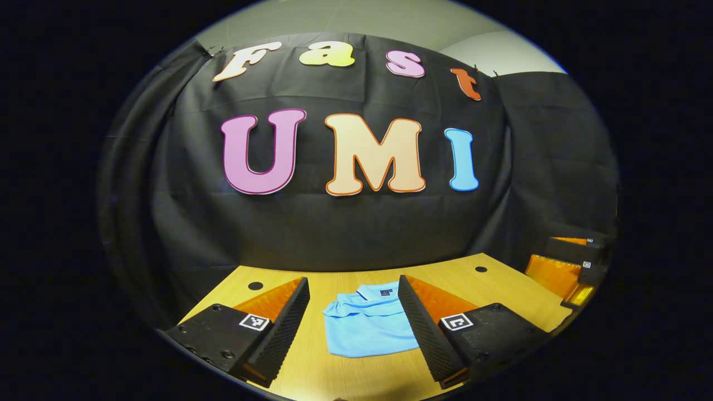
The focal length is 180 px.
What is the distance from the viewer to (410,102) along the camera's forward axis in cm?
56.7

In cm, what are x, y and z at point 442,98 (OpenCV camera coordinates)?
(37.9, -52.7, 58.6)

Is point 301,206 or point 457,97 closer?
point 301,206

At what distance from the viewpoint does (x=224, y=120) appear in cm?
44.6

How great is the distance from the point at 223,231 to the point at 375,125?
2.197ft

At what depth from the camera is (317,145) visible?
507 millimetres

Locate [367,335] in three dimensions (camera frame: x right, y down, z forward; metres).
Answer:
(0.024, 0.305, 0.270)

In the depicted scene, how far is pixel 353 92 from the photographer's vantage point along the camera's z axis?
0.531 metres

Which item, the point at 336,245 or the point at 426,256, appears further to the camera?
the point at 426,256

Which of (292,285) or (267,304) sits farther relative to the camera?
(292,285)

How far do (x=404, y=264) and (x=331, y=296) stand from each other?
12.17 inches

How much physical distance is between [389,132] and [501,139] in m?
0.646

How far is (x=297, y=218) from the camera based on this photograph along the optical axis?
0.522 meters

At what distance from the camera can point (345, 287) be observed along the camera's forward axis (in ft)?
1.582

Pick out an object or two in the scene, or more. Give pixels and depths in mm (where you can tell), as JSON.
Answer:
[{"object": "blue polo shirt", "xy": [367, 326], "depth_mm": 302}, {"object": "wooden table", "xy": [501, 284]}, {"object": "black cloth wall", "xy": [356, 234], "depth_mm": 560}]

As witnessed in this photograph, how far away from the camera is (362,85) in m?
0.537

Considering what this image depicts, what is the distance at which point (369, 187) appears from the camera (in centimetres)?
53.9

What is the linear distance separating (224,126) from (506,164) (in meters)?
1.239
